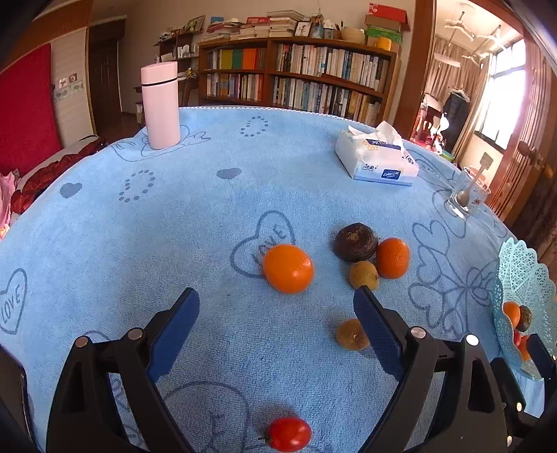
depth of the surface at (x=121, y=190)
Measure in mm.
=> Along the camera's viewing axis, the surface at (x=121, y=190) is 221 mm out.
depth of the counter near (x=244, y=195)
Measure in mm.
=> Along the camera's viewing axis, the counter near (x=244, y=195) is 243 mm out.
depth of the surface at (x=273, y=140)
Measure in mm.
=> Along the camera's viewing axis, the surface at (x=273, y=140) is 355 mm out.
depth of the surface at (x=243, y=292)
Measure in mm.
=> Along the camera's viewing axis, the surface at (x=243, y=292) is 166 mm out.
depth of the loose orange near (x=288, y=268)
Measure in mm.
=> Along the camera's viewing axis, the loose orange near (x=288, y=268) is 157 mm out.
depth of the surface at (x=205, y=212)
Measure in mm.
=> Along the camera's viewing axis, the surface at (x=205, y=212) is 221 mm out.
